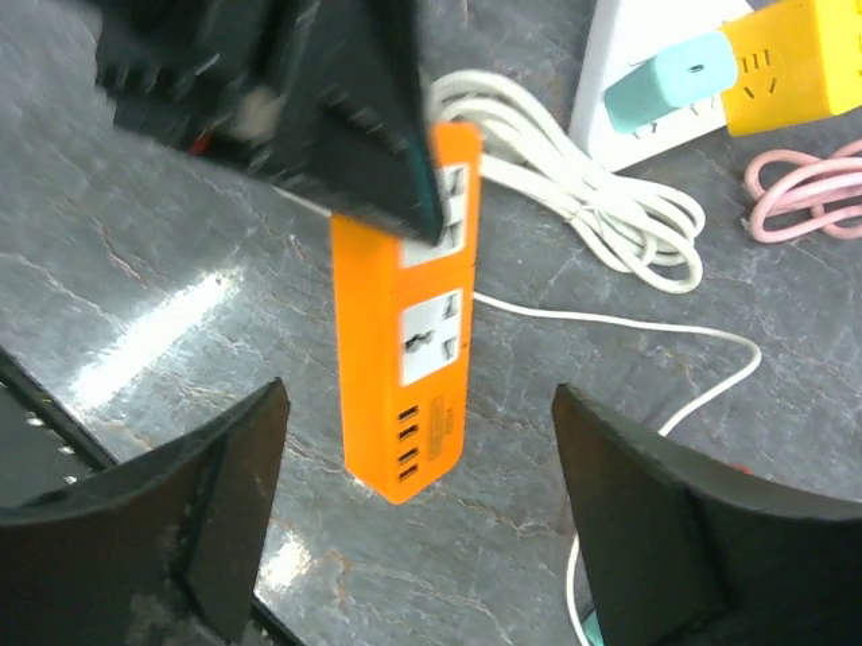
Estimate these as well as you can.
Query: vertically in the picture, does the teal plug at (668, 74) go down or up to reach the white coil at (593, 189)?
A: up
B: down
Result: B: down
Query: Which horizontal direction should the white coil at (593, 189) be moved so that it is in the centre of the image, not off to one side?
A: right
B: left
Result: B: left
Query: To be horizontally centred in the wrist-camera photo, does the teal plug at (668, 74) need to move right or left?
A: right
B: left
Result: B: left
